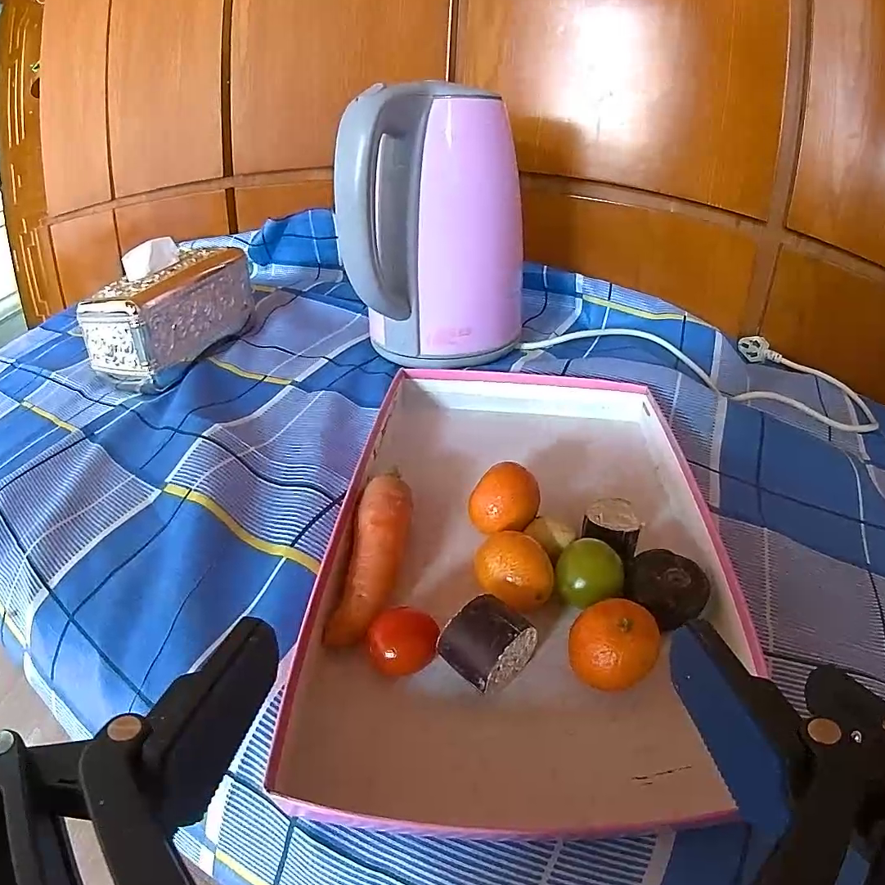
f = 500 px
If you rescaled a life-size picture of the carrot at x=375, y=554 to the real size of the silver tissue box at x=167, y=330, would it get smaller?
no
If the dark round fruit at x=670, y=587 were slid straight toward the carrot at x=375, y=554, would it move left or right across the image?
left
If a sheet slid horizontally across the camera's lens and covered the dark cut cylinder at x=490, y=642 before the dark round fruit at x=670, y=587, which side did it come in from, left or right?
left
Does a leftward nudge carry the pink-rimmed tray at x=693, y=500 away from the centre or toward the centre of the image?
toward the centre
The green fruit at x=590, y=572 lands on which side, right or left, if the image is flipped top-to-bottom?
right
